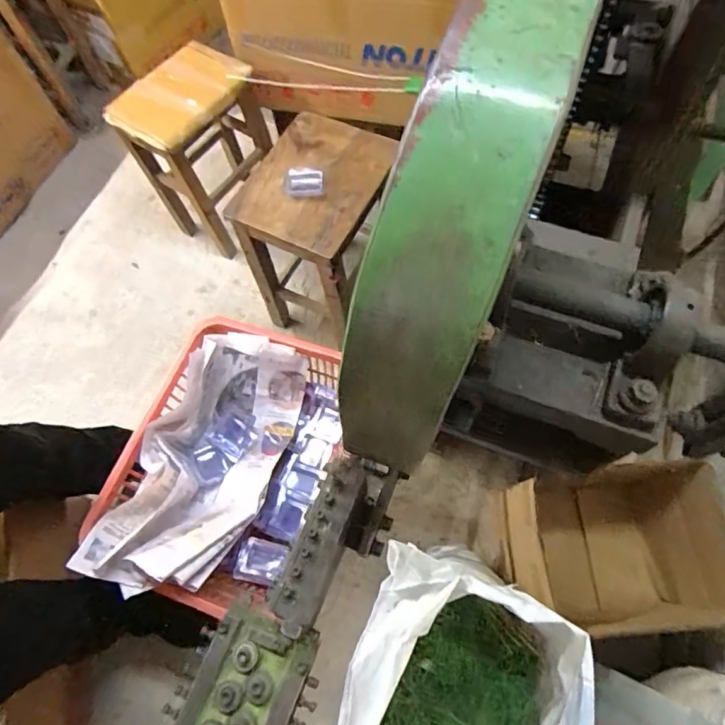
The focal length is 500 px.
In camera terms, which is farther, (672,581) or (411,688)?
(672,581)

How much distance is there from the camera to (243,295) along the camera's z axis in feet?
4.839

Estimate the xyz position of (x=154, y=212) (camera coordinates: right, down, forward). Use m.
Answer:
(-0.703, -0.507, 1.683)

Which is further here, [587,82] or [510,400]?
[587,82]

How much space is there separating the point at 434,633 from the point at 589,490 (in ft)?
1.834

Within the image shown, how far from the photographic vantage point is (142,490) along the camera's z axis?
89.4cm

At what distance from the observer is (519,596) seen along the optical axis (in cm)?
62.8

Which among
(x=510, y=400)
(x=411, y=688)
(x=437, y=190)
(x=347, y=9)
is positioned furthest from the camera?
(x=347, y=9)

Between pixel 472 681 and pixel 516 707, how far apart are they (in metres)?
0.075

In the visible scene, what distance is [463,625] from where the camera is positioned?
78.1 cm

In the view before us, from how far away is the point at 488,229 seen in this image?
0.759 ft

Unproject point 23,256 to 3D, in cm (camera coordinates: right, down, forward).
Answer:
(-122.5, -38.2, 179.8)

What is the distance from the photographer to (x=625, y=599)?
1073 mm

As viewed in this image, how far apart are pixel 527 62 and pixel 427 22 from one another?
103.8cm

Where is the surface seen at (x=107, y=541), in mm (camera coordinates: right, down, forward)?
(-425, 299, 829)

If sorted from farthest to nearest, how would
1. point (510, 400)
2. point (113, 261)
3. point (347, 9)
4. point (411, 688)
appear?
point (113, 261)
point (347, 9)
point (411, 688)
point (510, 400)

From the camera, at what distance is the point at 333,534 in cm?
44.7

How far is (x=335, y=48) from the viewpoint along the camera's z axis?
1.222m

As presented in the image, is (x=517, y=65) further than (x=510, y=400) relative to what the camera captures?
No

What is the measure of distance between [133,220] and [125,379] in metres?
0.618

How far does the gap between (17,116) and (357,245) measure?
1.224 m

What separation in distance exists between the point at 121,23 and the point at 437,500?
1.986 meters

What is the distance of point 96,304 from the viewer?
5.127 feet
